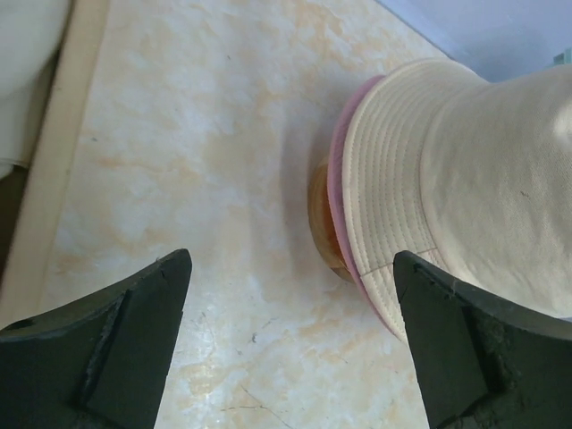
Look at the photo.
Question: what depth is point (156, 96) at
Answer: Point (156, 96) sits about 26.9 cm away.

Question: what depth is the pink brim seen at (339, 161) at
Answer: The pink brim seen at (339, 161) sits about 27.8 cm away.

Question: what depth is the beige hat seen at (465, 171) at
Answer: The beige hat seen at (465, 171) sits about 21.7 cm away.

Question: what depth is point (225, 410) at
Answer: Point (225, 410) sits about 26.5 cm away.

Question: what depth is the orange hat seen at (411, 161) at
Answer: The orange hat seen at (411, 161) sits about 24.4 cm away.

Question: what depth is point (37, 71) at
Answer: Point (37, 71) sits about 17.8 cm away.

